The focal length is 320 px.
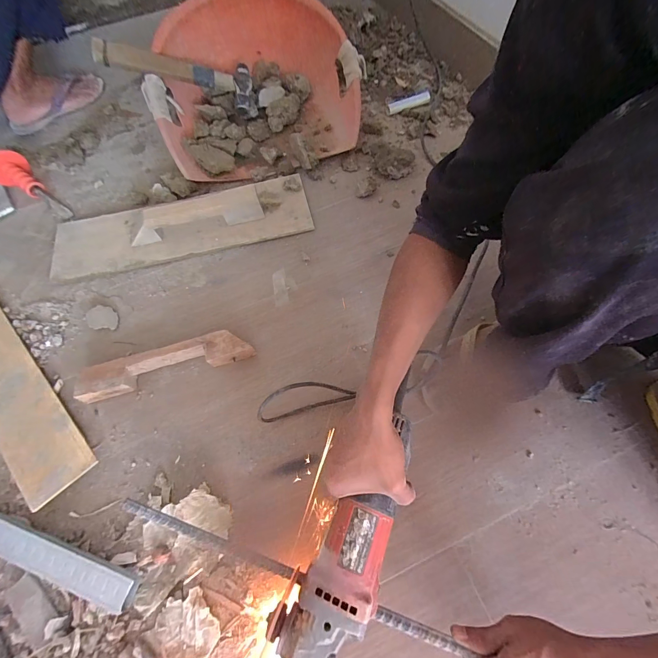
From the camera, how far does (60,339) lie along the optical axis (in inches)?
21.90

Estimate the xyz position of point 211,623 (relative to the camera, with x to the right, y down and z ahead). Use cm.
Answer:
(-13.9, 34.8, 38.2)

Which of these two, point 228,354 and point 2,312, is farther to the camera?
point 2,312

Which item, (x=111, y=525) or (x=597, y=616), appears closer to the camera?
(x=597, y=616)

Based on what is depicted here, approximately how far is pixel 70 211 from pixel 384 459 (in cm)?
80.2

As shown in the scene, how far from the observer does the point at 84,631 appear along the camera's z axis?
0.381 meters

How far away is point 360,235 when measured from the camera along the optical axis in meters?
0.625

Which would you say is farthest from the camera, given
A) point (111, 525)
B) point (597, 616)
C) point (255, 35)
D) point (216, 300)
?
point (255, 35)

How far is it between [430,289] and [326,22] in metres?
0.728

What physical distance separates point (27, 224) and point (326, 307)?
2.155 feet

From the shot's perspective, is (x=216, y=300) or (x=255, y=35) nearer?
(x=216, y=300)

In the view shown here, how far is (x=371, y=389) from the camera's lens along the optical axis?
0.311 m

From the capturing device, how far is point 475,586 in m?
0.384

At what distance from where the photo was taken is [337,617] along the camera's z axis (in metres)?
0.276

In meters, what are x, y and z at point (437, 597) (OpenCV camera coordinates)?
(0.128, 0.320, 0.384)

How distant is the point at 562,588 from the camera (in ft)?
1.251

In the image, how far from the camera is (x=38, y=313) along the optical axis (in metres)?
0.578

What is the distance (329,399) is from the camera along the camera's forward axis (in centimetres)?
48.1

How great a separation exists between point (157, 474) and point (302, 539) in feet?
0.734

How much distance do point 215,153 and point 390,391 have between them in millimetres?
637

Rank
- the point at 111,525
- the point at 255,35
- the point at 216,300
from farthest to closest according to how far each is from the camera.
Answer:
the point at 255,35
the point at 216,300
the point at 111,525

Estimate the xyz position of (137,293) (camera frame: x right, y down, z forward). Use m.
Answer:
(-0.350, -0.065, 0.591)

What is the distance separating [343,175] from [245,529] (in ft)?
2.191
